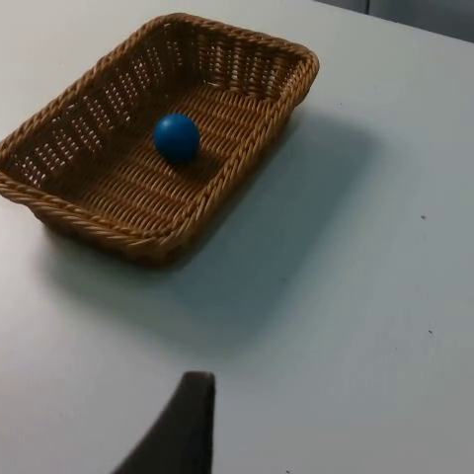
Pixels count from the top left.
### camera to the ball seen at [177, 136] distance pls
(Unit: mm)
Around 549 mm.

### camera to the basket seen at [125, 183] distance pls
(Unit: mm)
Around 561 mm.

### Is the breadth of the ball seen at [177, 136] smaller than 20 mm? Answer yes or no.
No.

